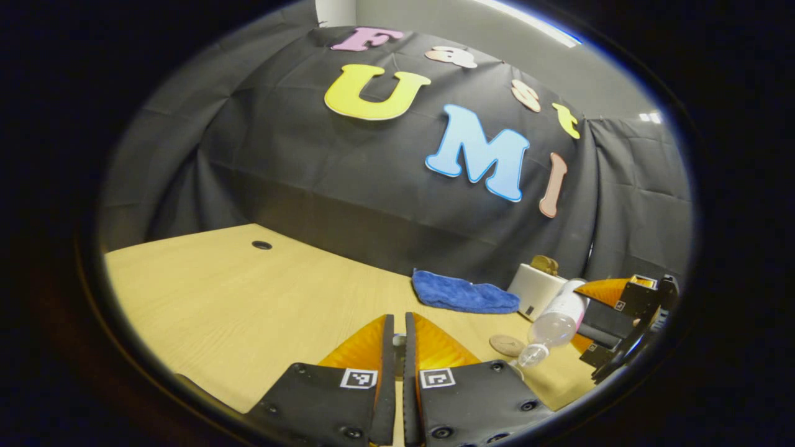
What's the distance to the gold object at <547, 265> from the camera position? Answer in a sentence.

It's roughly 0.513 meters from the lens.

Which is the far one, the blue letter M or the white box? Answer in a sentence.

The blue letter M is farther.

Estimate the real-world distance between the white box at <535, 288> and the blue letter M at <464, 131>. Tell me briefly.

0.668 meters

